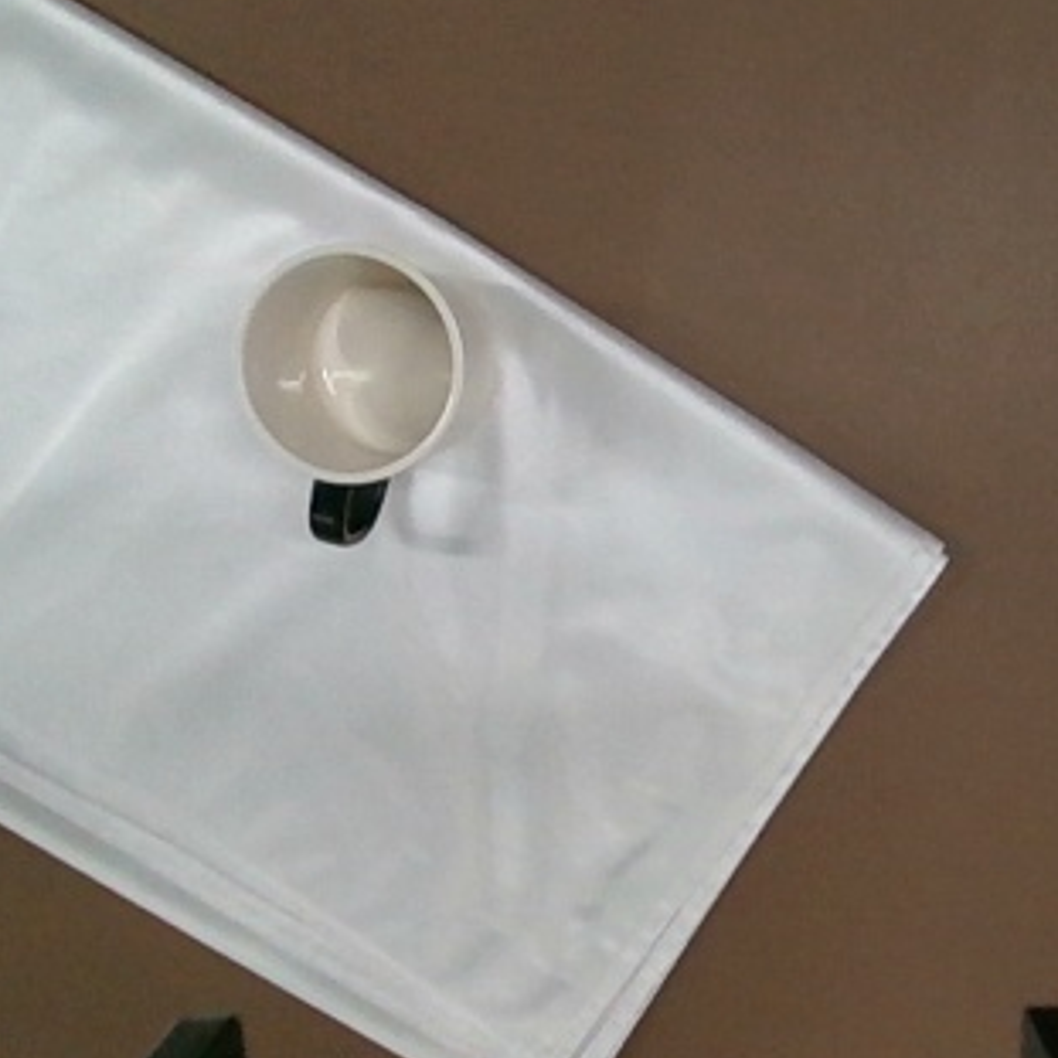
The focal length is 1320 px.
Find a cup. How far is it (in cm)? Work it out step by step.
Location: (352, 338)
Edge pixels: (299, 257), (404, 467)
Span in the image = √((404 - 299)² + (467 - 257)²) = 235 px
True span ≈ 10.5 cm
Depth = focal length · true span / span in the image = 1320 · 10.5 / 235 = 59.0 cm
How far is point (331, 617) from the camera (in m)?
0.634
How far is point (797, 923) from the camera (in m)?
0.646
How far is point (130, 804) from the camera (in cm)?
65.0
